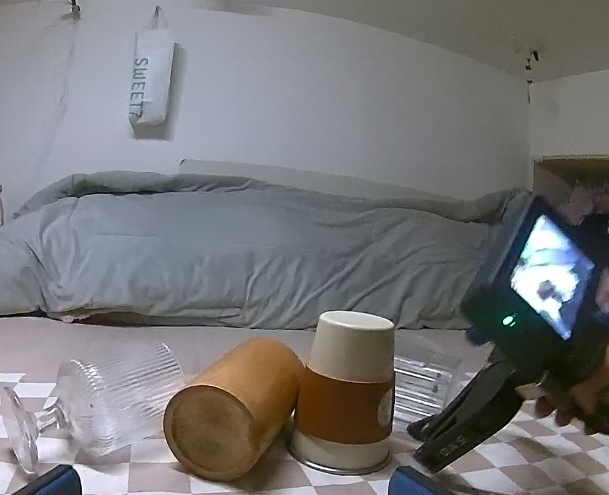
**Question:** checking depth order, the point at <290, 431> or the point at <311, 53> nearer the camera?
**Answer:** point at <290, 431>

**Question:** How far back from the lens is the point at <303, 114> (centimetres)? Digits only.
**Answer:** 146.5

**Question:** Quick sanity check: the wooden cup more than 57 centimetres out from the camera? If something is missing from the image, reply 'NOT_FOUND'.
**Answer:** no

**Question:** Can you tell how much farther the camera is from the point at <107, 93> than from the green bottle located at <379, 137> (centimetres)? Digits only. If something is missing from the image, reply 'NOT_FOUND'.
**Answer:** NOT_FOUND

